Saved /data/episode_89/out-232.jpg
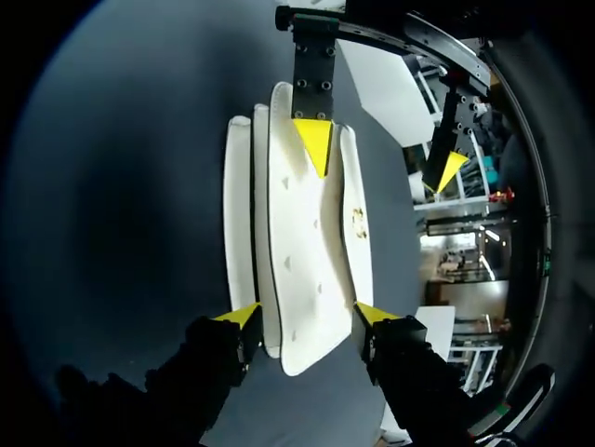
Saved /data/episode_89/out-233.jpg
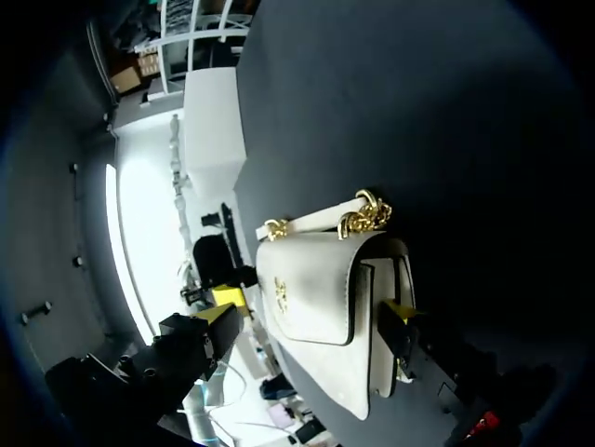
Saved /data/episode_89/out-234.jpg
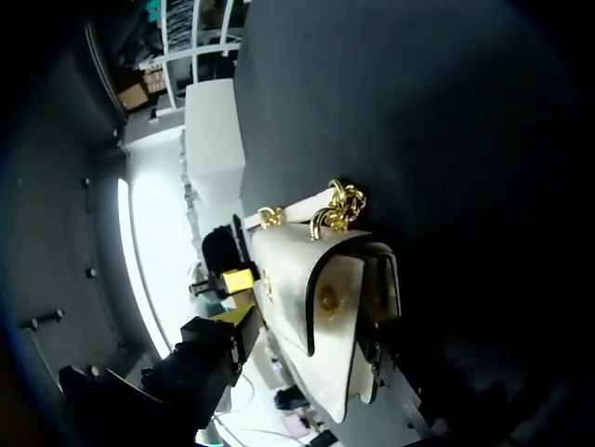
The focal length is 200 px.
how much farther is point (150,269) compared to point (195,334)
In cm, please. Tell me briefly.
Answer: By about 204.7 centimeters.
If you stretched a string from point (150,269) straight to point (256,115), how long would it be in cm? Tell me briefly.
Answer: 291.4 centimeters
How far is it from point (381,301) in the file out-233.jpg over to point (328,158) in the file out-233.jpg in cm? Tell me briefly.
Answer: Around 12.0 centimeters.
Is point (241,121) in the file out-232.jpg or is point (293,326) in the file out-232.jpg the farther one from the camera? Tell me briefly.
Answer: Point (241,121) in the file out-232.jpg.
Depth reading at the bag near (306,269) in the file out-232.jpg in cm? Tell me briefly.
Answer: Looks like 12.5 centimeters.
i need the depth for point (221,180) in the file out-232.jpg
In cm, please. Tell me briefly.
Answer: Looks like 14.1 centimeters.
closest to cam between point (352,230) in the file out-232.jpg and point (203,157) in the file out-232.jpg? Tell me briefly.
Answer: Point (203,157) in the file out-232.jpg is in front.
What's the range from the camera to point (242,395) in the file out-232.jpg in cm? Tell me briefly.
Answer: Estimated at 12.5 centimeters.
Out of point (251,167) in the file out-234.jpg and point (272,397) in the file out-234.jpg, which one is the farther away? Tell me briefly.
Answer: Point (272,397) in the file out-234.jpg, by depth.
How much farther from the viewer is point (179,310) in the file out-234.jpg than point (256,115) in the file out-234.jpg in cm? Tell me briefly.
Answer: The gap is 193.3 centimeters.
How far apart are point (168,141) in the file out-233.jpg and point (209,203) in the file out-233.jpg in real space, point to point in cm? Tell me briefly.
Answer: My estimate is 146.0 centimeters.
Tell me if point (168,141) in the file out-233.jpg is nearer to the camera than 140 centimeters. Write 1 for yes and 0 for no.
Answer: 0
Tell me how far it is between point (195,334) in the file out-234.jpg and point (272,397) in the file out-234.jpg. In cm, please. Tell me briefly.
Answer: The distance is about 374.3 centimeters.
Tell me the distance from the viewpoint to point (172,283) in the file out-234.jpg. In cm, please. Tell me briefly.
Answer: I'd estimate 221.5 centimeters.
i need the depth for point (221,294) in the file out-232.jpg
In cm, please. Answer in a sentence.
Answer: The camera is 13.2 centimeters from point (221,294) in the file out-232.jpg.
